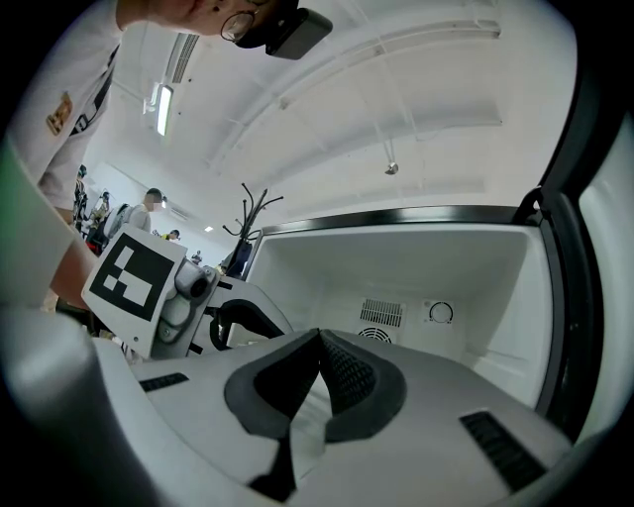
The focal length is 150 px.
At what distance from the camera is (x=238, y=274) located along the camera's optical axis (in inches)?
42.69

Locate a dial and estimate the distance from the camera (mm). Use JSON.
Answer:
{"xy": [442, 313], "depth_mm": 234}

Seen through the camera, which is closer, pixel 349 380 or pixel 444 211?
pixel 349 380

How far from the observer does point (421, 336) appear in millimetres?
239

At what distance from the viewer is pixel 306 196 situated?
4.635 meters

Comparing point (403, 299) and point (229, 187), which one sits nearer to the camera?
point (403, 299)

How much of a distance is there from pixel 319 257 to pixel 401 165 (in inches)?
145.11

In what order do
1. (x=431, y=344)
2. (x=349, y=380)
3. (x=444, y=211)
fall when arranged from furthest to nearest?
(x=431, y=344) > (x=444, y=211) > (x=349, y=380)

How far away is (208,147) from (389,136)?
4499 mm

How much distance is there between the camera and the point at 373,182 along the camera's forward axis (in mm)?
3498

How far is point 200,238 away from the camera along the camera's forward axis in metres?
5.918

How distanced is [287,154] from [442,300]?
4127 millimetres

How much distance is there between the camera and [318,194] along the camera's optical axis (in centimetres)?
444.7

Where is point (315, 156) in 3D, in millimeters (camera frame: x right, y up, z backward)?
(-61, 2333, -3259)

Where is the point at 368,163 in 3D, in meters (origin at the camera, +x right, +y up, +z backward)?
(1.154, 2.063, -3.062)

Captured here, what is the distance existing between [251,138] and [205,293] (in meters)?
4.207

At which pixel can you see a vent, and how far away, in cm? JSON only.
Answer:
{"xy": [382, 313], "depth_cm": 30.5}

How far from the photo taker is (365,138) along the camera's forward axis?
2.543 metres

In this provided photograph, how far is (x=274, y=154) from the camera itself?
3.349m
